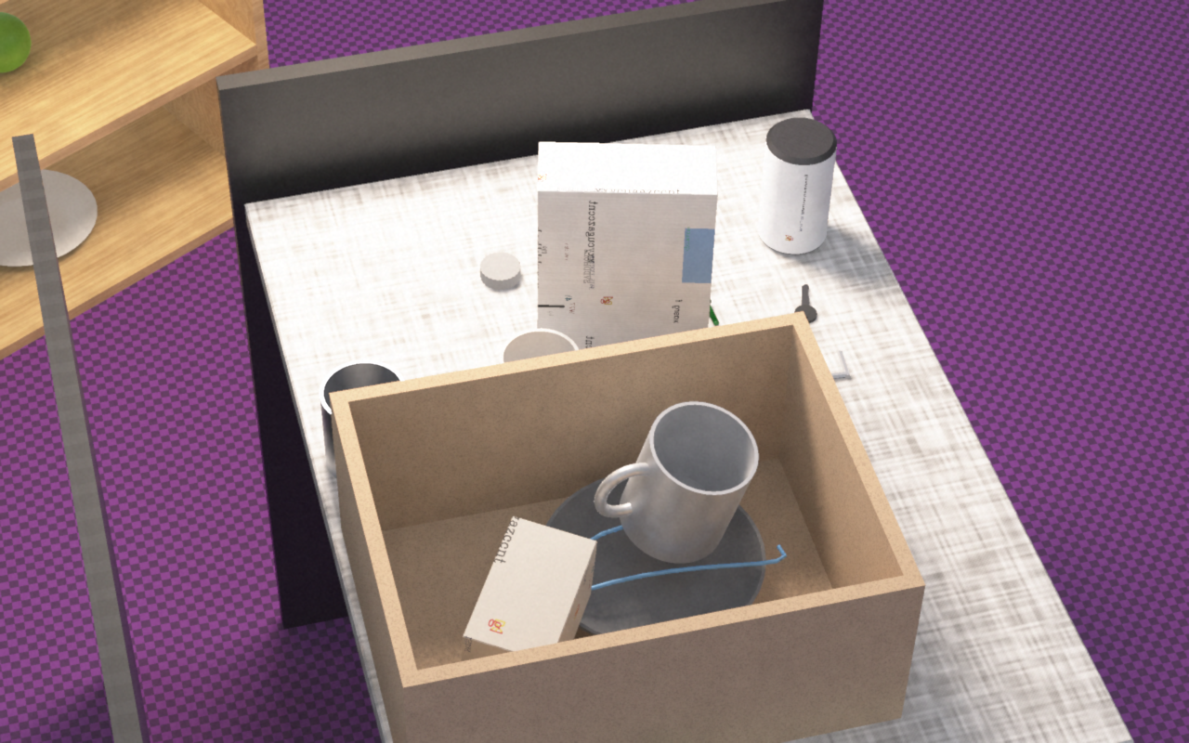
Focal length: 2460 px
### Can u tell how long the mug at (698, 462) is
1) 0.03 m 2) 0.02 m 3) 0.13 m 4) 0.06 m
3

### how long the can at (796, 185) is?
1) 0.53 m 2) 0.13 m 3) 0.07 m 4) 0.27 m
2

### Range to the key at (805, 306)?
1) 1.36 m 2) 2.29 m 3) 0.80 m 4) 0.48 m
2

### For a two-finger grasp, how wide is the box at (531, 592)?
1) 0.16 m 2) 0.08 m
2

### From this vantage point, how far off is the box at (531, 592)?
1) 0.98 m 2) 0.26 m 3) 1.89 m 4) 0.51 m
3

### Can the hand, opened 0.1 m, get around the can at (796, 185)?
1) Yes 2) No
1

### Does the mug at (698, 462) have a width larger than 0.13 m?
1) No 2) Yes
1

### Find the real distance, not the image one, between the key at (805, 306) and the can at (796, 185).
1) 0.23 m 2) 0.11 m
2

